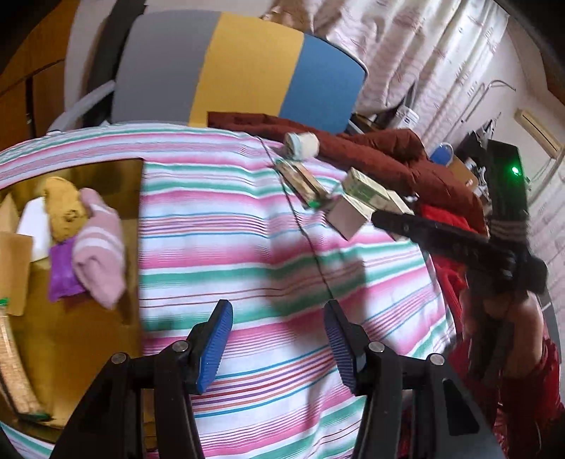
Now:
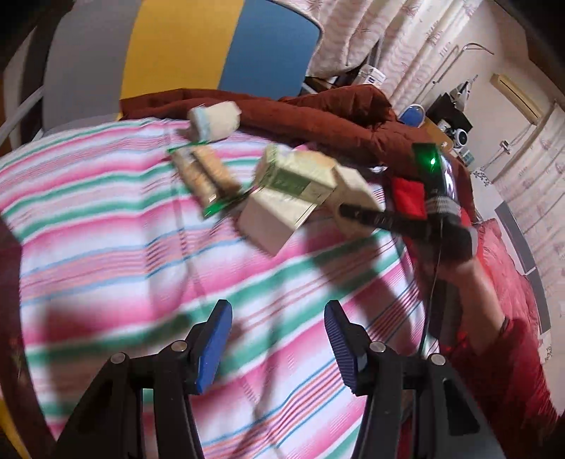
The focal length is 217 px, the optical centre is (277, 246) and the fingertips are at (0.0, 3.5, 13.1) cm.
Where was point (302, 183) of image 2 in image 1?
[370, 195]
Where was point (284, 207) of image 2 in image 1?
[360, 207]
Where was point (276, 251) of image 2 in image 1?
[352, 236]
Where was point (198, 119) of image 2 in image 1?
[294, 143]
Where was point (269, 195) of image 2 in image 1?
[352, 199]
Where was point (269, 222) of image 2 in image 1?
[351, 216]
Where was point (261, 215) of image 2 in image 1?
[348, 210]
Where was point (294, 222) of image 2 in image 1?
[367, 218]
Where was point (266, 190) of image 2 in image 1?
[349, 196]
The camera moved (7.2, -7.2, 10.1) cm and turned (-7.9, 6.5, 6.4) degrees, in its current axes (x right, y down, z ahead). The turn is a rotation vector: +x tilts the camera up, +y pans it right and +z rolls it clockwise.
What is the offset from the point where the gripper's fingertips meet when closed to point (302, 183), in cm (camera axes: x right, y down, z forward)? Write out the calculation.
Match in image 1: (370, 195)
Lens distortion: too large to triangulate
Depth by eye ≈ 19.0 cm
Right of the camera = (x − centre x) × depth / focal length = (302 − 277) × 19.0 / 217 = 2.2 cm
Down from the camera = (y − centre y) × depth / focal length = (183 − 246) × 19.0 / 217 = -5.5 cm
From the fingertips = (right, down, depth) − fingertips = (2.2, -5.5, 19.0) − (0.0, 3.5, 13.1) = (2.2, -9.0, 5.9) cm
Between the fingers? no
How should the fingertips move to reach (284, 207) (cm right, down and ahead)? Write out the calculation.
Match in image 1: (360, 207)
Lens distortion: too large to triangulate
Depth by eye ≈ 19.1 cm
Right of the camera = (x − centre x) × depth / focal length = (284 − 277) × 19.1 / 217 = 0.6 cm
Down from the camera = (y − centre y) × depth / focal length = (207 − 246) × 19.1 / 217 = -3.4 cm
From the fingertips = (right, down, depth) − fingertips = (0.6, -3.4, 19.1) − (0.0, 3.5, 13.1) = (0.6, -6.9, 6.0) cm
Between the fingers? no
